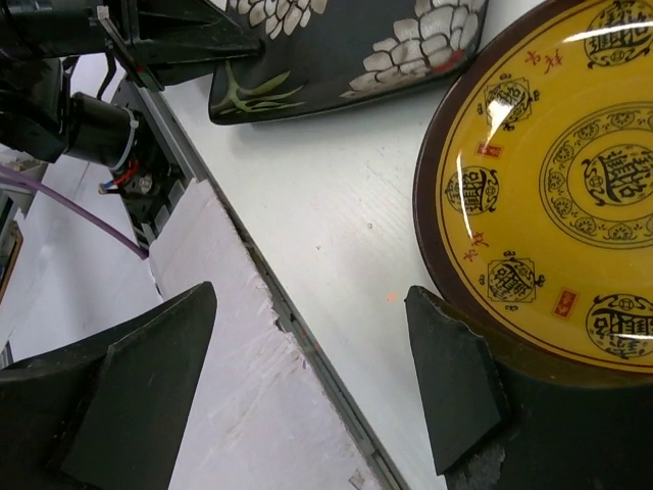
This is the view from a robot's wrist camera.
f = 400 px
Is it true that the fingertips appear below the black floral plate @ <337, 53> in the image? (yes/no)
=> yes
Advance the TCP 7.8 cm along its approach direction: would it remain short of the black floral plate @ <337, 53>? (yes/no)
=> yes
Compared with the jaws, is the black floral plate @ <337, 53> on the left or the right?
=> right
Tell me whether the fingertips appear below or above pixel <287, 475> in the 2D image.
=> above
